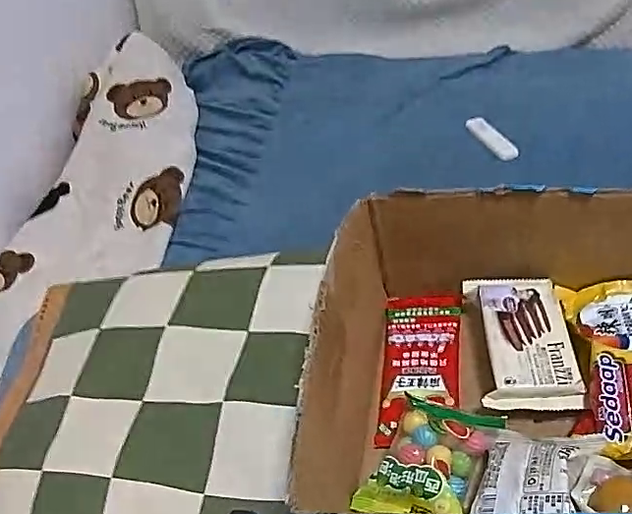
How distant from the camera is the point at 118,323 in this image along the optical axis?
1.765 ft

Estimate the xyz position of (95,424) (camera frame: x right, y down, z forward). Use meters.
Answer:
(-0.186, 0.126, 0.459)

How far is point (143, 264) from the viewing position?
43.41 inches

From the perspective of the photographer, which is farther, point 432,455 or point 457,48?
point 457,48

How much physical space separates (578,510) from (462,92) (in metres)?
1.19

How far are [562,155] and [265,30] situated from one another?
0.88 m

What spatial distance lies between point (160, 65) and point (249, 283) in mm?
1063

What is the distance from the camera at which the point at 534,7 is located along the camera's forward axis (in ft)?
4.62

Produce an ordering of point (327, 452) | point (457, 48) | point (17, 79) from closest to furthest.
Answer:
point (327, 452) → point (17, 79) → point (457, 48)

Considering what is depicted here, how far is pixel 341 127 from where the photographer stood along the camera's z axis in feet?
4.36

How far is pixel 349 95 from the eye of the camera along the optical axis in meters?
1.42

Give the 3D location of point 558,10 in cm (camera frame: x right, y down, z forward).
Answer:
(58.5, -66.5, 139.6)

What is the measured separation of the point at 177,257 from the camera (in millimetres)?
1120

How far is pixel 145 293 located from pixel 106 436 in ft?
0.50

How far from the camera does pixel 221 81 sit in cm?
152.9

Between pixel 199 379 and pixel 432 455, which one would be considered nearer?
pixel 432 455

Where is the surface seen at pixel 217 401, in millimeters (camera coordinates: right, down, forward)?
(-77, 105, 447)

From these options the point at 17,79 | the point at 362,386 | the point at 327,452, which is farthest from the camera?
the point at 17,79

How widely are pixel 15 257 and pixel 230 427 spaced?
837mm

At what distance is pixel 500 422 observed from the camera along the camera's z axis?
35.6 cm

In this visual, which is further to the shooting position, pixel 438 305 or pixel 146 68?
pixel 146 68

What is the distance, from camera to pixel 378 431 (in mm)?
397

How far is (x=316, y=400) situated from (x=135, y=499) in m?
0.17
